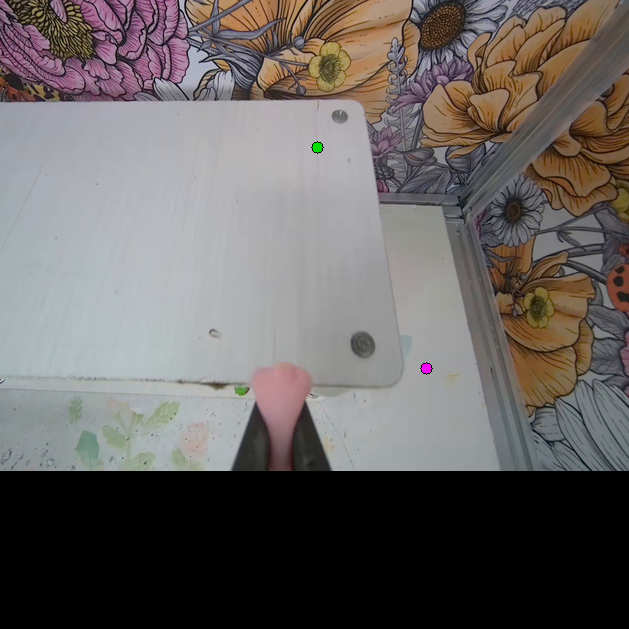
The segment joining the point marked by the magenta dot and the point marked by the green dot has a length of 419 millimeters.
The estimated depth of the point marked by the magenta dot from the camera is 482 millimeters.
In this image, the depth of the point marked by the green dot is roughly 212 millimeters.
